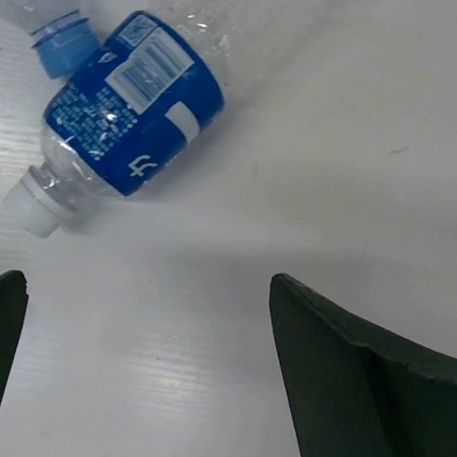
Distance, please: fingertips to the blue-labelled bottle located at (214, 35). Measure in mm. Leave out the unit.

170

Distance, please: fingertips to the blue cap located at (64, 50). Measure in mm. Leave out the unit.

140

